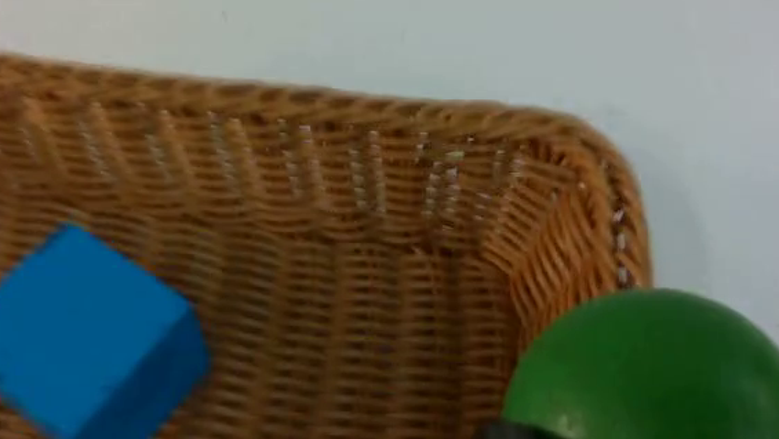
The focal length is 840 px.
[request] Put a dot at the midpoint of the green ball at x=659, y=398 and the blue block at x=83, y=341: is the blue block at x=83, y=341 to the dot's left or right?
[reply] left
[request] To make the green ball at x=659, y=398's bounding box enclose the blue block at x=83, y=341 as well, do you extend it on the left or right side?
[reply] left
